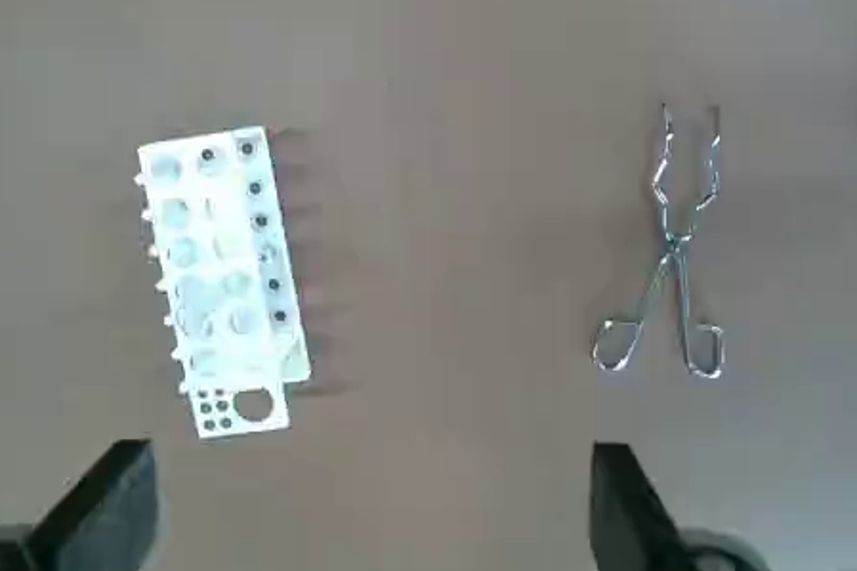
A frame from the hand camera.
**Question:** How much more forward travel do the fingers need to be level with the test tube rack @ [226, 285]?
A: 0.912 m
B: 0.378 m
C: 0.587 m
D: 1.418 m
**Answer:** B: 0.378 m

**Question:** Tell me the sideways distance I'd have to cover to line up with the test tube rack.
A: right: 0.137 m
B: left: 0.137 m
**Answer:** B: left: 0.137 m

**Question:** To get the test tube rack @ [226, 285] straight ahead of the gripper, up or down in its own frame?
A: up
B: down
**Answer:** B: down

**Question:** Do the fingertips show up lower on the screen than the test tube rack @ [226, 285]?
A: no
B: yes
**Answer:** B: yes

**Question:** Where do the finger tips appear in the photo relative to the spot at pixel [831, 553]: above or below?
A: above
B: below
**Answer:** A: above

